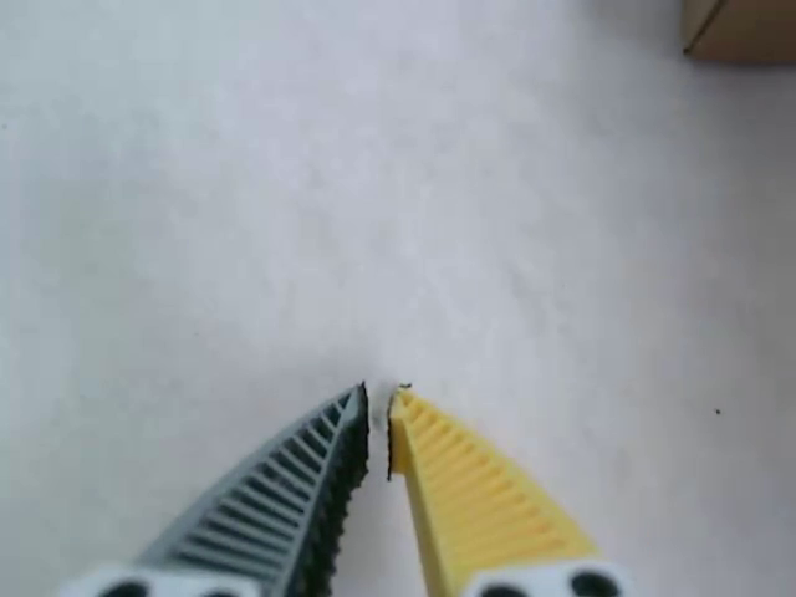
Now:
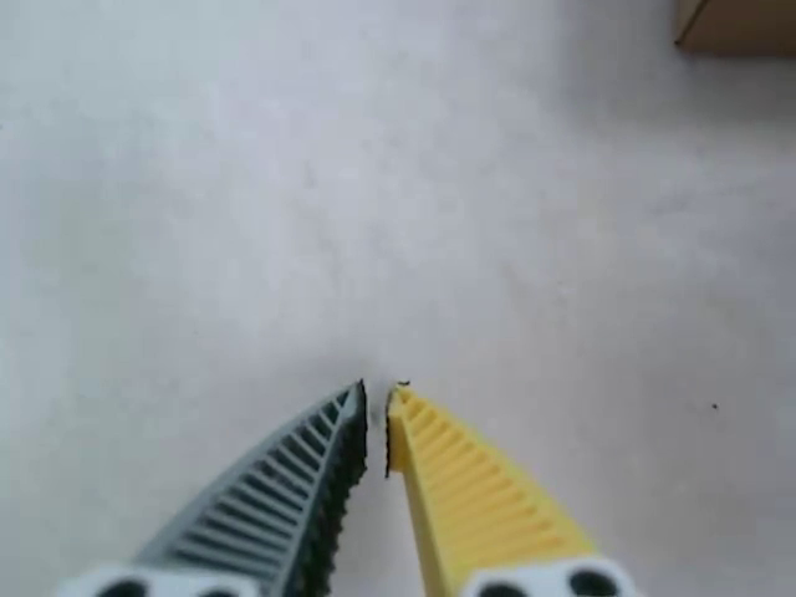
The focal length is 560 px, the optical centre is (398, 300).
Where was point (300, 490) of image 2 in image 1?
[301, 492]
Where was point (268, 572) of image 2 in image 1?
[268, 574]
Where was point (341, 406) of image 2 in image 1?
[342, 408]
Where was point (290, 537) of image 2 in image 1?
[291, 539]
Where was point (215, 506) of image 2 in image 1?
[217, 509]
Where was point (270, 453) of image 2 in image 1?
[272, 455]
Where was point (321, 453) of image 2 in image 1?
[323, 455]
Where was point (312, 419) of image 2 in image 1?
[314, 422]
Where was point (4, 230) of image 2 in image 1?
[4, 228]
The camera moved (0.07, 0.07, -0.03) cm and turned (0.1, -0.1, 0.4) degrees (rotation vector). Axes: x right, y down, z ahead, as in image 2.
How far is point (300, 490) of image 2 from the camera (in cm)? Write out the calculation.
Same point in image 1: (301, 492)
Lens distortion: small
With the camera's turn undone = (301, 492) rotated by (-0.1, 0.1, -0.4) degrees = (303, 494)
Disparity in y = 494 - 490 = 4 px, too small to triangulate
Depth: about 9.7 cm
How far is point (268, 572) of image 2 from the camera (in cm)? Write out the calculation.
Same point in image 1: (268, 574)
Lens distortion: small
With the camera's turn undone = (268, 574) rotated by (-0.1, 0.1, -0.4) degrees = (271, 576)
Disparity in y = 576 - 572 = 4 px, too small to triangulate
Depth: about 8.0 cm
